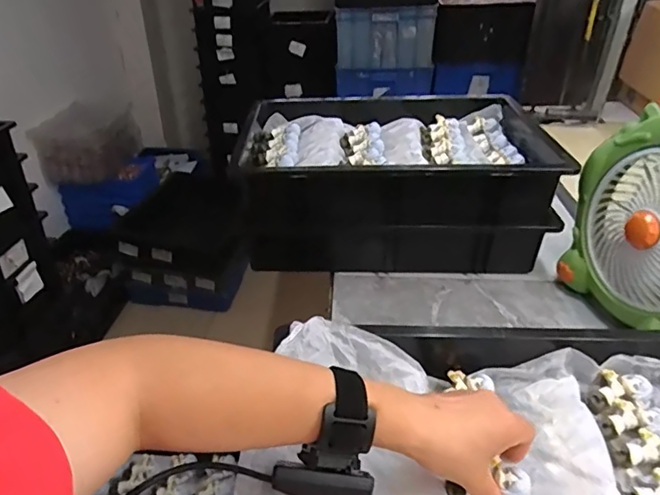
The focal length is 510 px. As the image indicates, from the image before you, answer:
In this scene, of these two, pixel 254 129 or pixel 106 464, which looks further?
pixel 254 129

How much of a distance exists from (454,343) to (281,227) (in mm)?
273

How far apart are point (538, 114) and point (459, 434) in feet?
3.45

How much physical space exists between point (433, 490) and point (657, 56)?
4.134 ft

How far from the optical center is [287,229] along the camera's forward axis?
0.68 m

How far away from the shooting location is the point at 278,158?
2.486ft

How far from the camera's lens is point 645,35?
1.23 meters

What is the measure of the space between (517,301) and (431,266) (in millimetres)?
119

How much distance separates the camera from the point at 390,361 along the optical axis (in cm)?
48.5

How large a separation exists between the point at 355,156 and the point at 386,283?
0.20 m

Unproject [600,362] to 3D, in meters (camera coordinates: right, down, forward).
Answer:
(0.252, 0.107, 0.496)

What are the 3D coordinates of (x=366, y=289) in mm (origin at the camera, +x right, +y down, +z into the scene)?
(50, 58, 708)

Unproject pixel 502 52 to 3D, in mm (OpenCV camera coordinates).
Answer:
(677, -772, 2064)

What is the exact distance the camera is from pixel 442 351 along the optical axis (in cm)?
53.1

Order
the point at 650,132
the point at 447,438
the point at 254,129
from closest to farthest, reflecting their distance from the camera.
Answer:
the point at 447,438 < the point at 650,132 < the point at 254,129

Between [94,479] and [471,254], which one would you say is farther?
[471,254]

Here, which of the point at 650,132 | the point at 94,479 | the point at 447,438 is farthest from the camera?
the point at 650,132

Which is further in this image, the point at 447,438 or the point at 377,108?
the point at 377,108

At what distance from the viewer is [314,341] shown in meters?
0.47

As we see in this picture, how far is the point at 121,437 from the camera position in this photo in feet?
0.92

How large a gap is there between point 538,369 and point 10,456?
1.468ft

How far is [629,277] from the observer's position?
606mm

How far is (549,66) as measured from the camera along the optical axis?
6.110 feet
